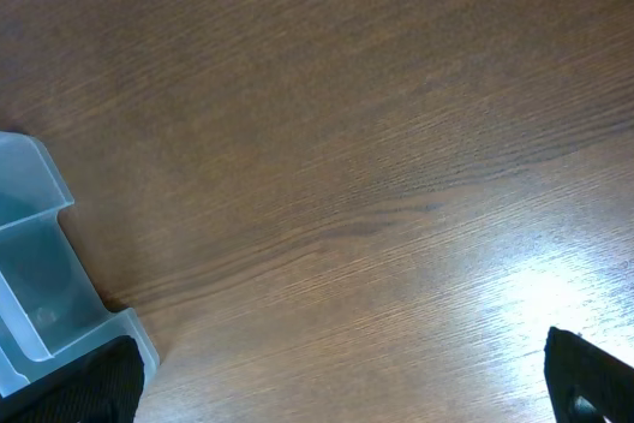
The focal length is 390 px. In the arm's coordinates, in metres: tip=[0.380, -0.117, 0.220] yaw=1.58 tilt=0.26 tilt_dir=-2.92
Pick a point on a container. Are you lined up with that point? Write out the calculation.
Container: at (30, 314)
Going straight down, the gripper lands at: (343, 209)
Error right in the picture: about -0.212 m
Error up in the picture: about -0.064 m
Picture right, in the arm's axes = (cos(yaw), sin(yaw)) = (cos(1.58), sin(1.58)) = (-0.009, 1.000)
Picture up, in the arm's axes = (-sin(yaw), cos(yaw)) = (-1.000, -0.009)
Move = error right * picture right + error up * picture up = -0.212 * (-0.009, 1.000) + (-0.064) * (-1.000, -0.009) = (0.066, -0.211) m
Target = tip + move = (0.380, -0.117) + (0.066, -0.211) = (0.446, -0.328) m
Length of the move = sqrt(0.066^2 + (-0.211)^2) = 0.221 m
Lined up (within 0.02 m)? 0.221 >= 0.02, so no
